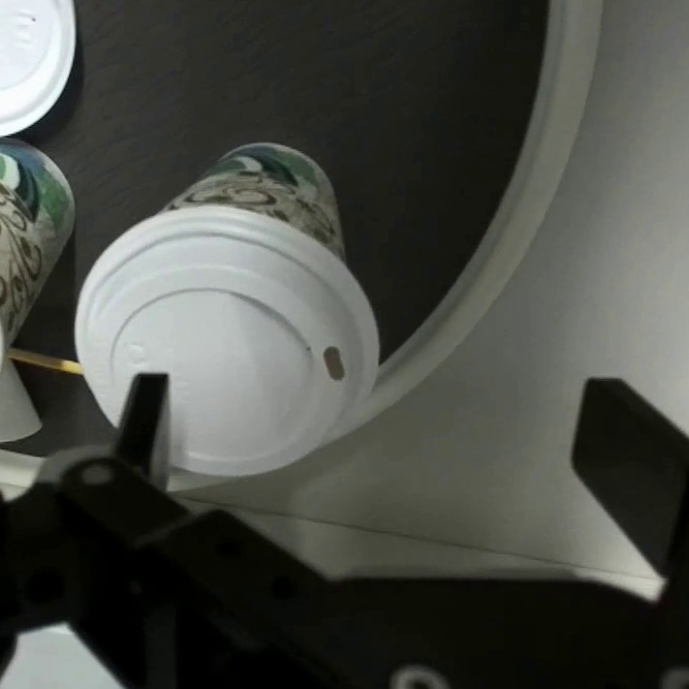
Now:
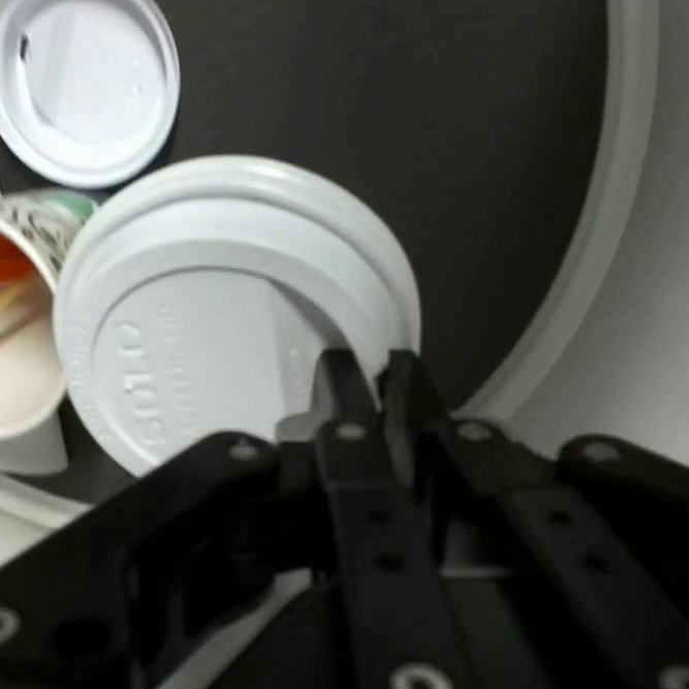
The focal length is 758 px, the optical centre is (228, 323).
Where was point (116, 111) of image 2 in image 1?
[10, 49]
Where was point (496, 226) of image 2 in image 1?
[445, 117]
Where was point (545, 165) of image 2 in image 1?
[491, 41]
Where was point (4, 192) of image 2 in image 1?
out of view
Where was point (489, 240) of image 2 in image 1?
[439, 133]
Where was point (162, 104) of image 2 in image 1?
[60, 34]
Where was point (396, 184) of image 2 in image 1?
[330, 86]
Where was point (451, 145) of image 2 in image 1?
[385, 33]
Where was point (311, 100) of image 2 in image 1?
[223, 5]
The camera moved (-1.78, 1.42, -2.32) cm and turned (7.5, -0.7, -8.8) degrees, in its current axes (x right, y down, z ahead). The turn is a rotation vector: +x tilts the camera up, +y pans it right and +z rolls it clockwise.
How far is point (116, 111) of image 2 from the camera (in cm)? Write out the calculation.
In image 1: (10, 49)
Lens distortion: small
With the camera's turn undone = (10, 49) rotated by (-7.5, 0.7, 8.8) degrees = (64, 129)
Parallax in x = 64 - 116 = -52 px
Pixels from centre = 64 - 228 = -164 px
Depth = (focal length * move right - pixels from centre * move ahead) / parallax = (758 * (-1.78) - (-164) * (-2.32)) / (-52) = (-1349.24 - 380.48) / (-52) = -1729.72 / (-52) = 33.3 cm
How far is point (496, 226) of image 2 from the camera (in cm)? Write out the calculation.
In image 1: (445, 117)
Lens distortion: small
With the camera's turn undone = (445, 117) rotated by (-7.5, 0.7, 8.8) degrees = (471, 255)
Parallax in y = 255 - 226 = 29 px
Pixels from centre = 255 - 323 = -68 px
Depth = (focal length * move down - pixels from centre * move ahead) / parallax = (758 * 1.42 - (-68) * (-2.32)) / 29 = (1076.36 - 157.76) / 29 = 918.6 / 29 = 31.7 cm
